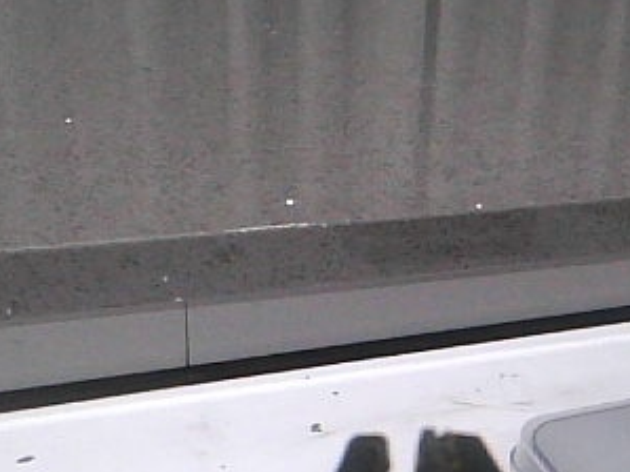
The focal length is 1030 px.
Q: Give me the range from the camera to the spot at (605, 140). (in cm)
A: 71.2 cm or so.
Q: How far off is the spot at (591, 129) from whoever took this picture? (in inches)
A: About 28.9 in from the camera.
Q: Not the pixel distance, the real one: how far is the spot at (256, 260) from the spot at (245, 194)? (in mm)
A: They're about 50 mm apart.
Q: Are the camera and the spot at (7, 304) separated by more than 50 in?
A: No
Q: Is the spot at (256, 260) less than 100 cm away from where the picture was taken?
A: Yes
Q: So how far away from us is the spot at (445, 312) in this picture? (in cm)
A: Somewhere near 63.2 cm.
